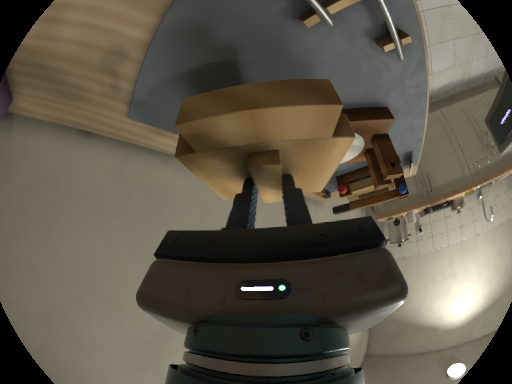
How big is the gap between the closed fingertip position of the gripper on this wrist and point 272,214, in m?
0.35

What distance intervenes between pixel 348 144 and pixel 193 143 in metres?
0.11

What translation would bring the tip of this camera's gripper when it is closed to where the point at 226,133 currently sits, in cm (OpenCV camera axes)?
(-3.1, -2.9, -6.4)

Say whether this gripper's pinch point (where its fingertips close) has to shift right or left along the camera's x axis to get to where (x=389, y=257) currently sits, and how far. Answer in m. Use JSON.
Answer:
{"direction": "right", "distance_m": 0.040}

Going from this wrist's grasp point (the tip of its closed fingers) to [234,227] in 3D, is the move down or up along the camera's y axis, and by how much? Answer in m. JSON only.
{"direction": "down", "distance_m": 0.028}

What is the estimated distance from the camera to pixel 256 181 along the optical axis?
0.14 metres

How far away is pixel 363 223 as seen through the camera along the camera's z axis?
6.8cm

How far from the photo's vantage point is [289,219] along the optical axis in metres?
0.10

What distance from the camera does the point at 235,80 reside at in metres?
0.17

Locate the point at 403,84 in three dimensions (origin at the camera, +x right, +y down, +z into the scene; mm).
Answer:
(211, -153, 137)

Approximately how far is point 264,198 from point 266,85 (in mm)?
124

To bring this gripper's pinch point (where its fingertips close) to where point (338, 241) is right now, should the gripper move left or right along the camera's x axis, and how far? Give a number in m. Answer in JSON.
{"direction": "right", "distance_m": 0.022}

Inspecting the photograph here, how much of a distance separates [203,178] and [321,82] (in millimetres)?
134

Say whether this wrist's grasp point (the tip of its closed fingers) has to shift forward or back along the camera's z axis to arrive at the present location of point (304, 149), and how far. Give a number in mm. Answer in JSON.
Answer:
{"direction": "back", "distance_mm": 44}

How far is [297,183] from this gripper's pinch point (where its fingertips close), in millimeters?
42

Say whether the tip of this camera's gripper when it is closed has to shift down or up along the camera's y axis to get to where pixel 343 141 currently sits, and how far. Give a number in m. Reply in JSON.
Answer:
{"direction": "up", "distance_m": 0.030}

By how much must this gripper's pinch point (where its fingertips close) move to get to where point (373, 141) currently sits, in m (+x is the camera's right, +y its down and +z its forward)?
(0.183, -0.077, 0.060)

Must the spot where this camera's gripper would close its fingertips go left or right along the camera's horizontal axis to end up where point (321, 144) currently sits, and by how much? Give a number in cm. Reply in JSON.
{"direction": "right", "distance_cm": 3.5}

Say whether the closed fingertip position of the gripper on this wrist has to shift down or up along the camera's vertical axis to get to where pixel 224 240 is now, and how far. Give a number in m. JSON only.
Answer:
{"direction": "down", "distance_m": 0.029}

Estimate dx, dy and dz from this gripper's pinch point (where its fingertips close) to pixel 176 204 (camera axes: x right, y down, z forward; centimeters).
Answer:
(-17.2, 3.2, 14.7)
